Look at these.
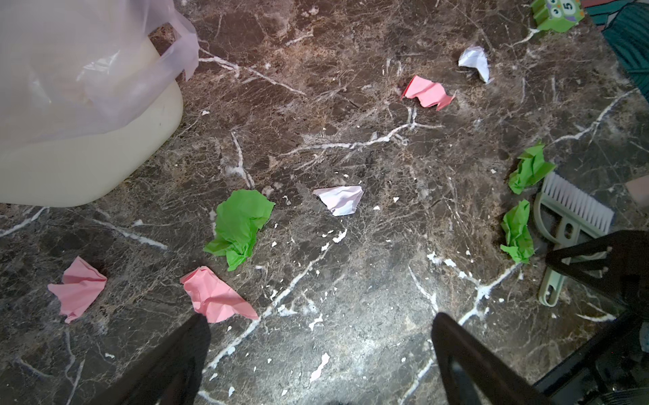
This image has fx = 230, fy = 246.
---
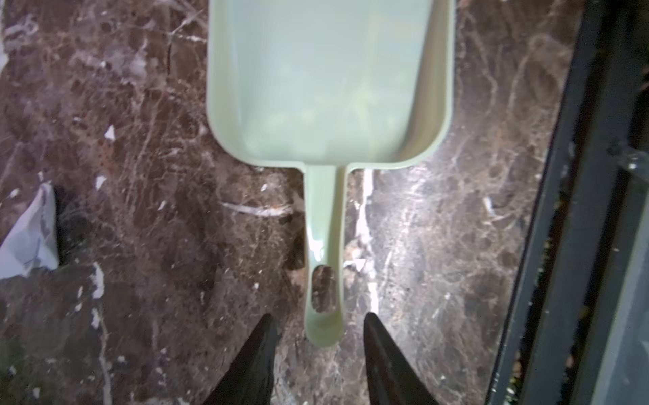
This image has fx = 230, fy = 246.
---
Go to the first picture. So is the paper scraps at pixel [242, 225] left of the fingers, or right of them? left
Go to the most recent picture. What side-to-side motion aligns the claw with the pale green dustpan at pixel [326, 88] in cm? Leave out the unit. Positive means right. 0.7
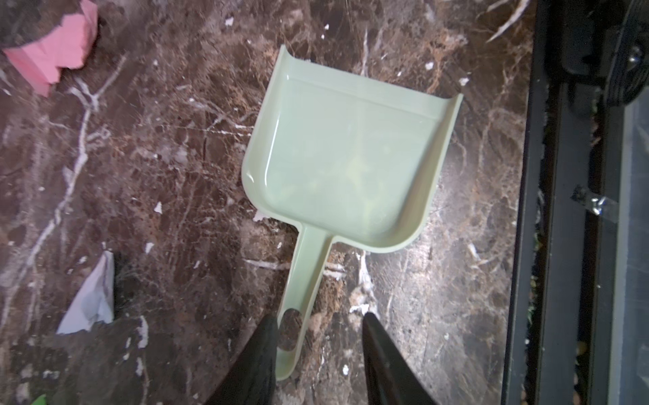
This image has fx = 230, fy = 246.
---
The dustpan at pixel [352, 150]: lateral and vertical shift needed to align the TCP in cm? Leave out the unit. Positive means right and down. (2.6, -4.1)
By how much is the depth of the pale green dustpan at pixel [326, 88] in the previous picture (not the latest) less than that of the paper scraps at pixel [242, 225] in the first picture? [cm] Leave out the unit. 11.7
